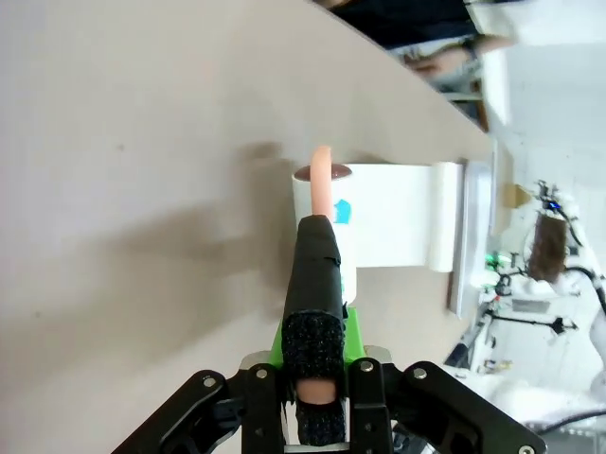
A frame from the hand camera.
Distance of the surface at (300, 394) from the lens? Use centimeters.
From where the picture was taken, the surface at (300, 394) is about 10.7 centimeters away.
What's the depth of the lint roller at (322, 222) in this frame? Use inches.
Looking through the camera, the lint roller at (322, 222) is about 6.8 inches away.
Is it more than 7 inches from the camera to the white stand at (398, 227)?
Yes
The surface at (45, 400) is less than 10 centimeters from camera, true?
No
